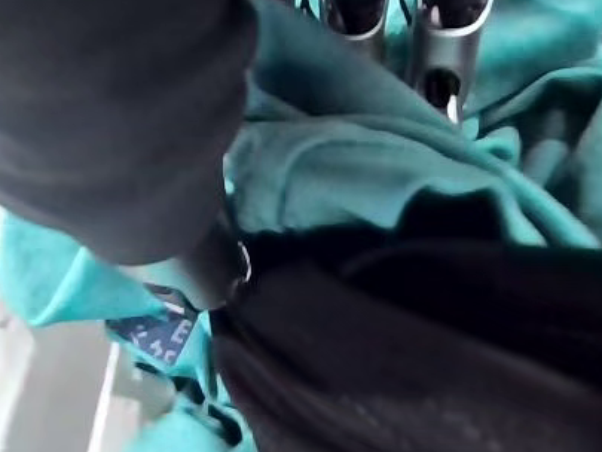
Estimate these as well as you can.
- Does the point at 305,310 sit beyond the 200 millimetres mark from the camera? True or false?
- False
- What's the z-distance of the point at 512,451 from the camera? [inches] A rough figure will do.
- Looks like 3 inches.
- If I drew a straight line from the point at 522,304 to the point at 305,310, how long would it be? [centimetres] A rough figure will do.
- They're about 4 centimetres apart.
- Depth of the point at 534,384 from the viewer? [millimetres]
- Looks like 81 millimetres.
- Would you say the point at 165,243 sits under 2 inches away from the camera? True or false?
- False
